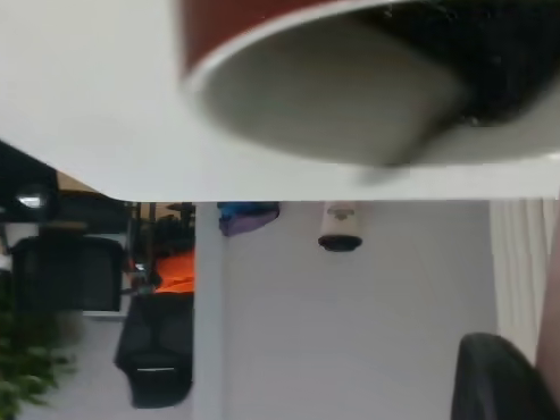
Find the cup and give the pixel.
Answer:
[276,2]

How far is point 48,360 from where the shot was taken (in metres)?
4.86

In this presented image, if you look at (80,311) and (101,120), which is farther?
(80,311)

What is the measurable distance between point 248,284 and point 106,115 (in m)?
1.03

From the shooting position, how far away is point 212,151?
466 mm

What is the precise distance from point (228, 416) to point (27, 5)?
45.97 inches

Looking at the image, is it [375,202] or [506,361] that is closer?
[506,361]

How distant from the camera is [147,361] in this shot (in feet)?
11.05

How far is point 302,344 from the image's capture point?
1356 mm

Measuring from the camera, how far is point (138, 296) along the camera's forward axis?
3.45 metres

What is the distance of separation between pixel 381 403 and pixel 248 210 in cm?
46.0

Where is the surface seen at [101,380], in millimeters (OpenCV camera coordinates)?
(-1224, 1177, 4760)

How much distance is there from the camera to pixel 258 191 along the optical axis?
0.58 meters

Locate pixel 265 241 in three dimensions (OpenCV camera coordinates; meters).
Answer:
(-0.030, 0.064, 1.419)

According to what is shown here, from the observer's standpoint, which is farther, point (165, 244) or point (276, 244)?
point (165, 244)

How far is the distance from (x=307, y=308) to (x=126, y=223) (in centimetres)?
151.3

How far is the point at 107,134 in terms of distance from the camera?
0.43m

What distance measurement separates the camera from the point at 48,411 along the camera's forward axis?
4.78 m
